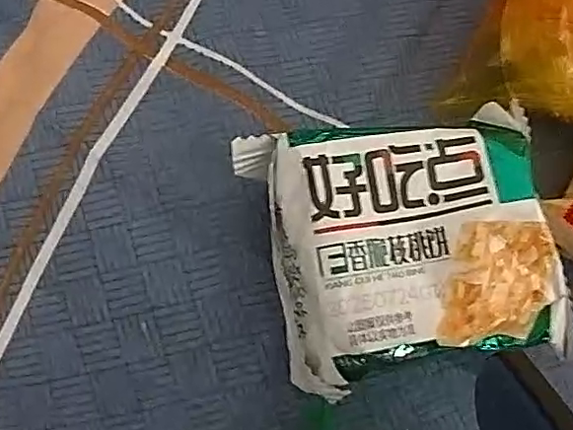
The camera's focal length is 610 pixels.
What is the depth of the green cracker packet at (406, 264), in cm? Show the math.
Physical size ≈ 5.0 cm
Edges: (379, 128), (425, 355)
Size in pixels = √((425 − 379)² + (355 − 128)²) = 232 px
Distance from the camera = focal length × physical size ÷ size in pixels = 610 × 5.0 ÷ 232 = 13.1 cm
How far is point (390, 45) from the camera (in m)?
0.165
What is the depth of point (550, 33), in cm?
12.5
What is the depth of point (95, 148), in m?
0.155
